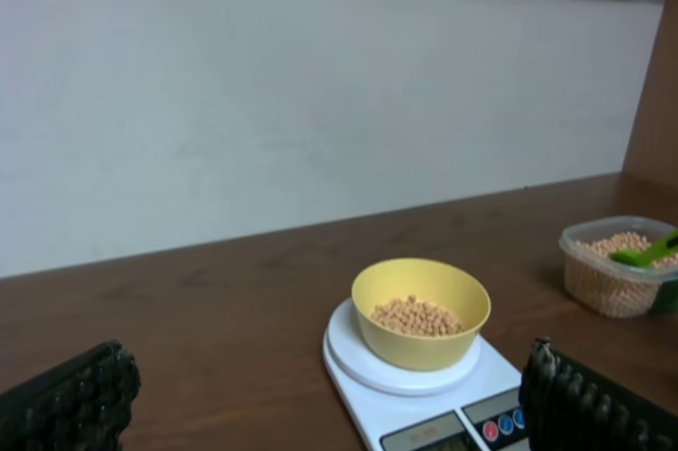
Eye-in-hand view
Distance from the end of the fingers to the scale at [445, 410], please. Tell me briefly. Answer: I'd put it at 10.3 inches.
Compute the distance between the fingertips and the pale yellow bowl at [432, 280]. Tell me briefly. Answer: 12.7 inches, roughly.
